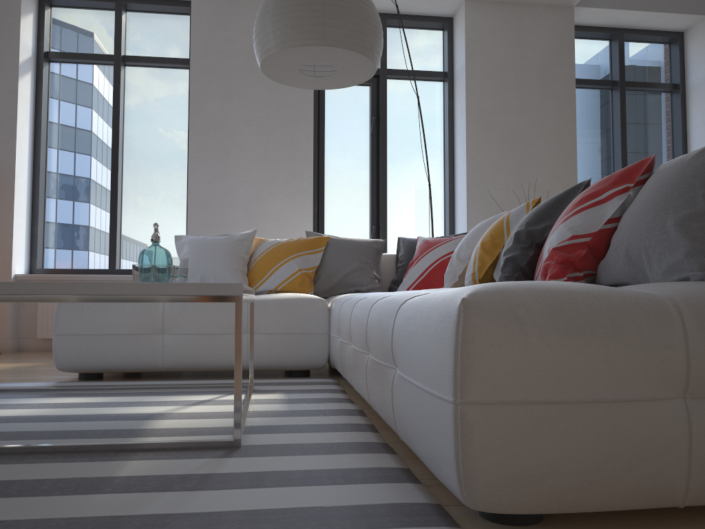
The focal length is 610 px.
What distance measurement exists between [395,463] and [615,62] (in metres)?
5.57

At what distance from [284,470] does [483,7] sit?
4.92 metres

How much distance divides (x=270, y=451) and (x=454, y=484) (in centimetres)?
68

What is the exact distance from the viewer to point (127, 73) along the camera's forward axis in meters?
5.32

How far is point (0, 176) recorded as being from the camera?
15.4ft

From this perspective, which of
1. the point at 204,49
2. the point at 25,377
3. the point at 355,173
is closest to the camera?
the point at 25,377

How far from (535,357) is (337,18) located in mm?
1973

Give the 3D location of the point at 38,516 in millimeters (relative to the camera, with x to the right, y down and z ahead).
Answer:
(-563, 450, 1093)

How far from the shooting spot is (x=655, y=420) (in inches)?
40.4

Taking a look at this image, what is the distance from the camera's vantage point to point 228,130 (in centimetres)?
494

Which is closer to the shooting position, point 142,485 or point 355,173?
point 142,485

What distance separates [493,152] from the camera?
5.23 meters

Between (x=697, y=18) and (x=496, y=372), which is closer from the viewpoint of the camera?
(x=496, y=372)

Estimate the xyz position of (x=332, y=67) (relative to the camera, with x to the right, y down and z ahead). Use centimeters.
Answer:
(-10, -100, 312)

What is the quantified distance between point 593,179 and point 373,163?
2.14 meters

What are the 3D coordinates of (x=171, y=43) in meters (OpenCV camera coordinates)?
(-1.60, -1.95, 5.39)

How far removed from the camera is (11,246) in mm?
4677

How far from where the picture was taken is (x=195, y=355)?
3023 millimetres

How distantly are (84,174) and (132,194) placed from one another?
43 centimetres

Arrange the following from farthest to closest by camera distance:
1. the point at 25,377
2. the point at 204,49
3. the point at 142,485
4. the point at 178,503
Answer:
the point at 204,49
the point at 25,377
the point at 142,485
the point at 178,503

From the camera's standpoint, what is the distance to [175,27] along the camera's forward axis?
5.40 meters

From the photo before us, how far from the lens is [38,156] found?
507cm

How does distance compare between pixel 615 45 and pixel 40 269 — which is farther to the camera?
pixel 615 45
